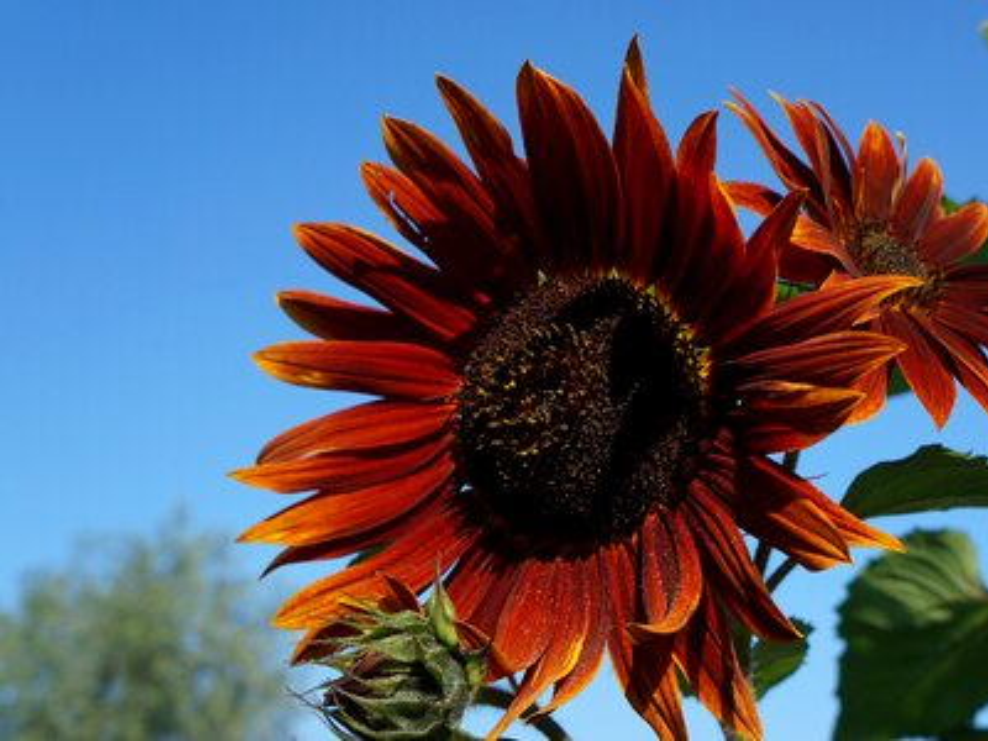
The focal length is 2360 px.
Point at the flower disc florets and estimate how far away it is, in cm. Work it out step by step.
Pixel: (581, 411)
Opposite edges: (534, 539), (628, 285)
Size in the image = √((628 - 534)² + (539 - 285)²) = 271 px
Physical size ≈ 6.2 cm
Distance = focal length × physical size / size in the image = 2360 × 6.2 / 271 = 54.0 cm
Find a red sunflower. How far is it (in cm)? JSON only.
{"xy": [920, 250], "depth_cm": 58.9}
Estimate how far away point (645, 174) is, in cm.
51.0
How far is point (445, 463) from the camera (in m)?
0.549
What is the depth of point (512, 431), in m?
0.538
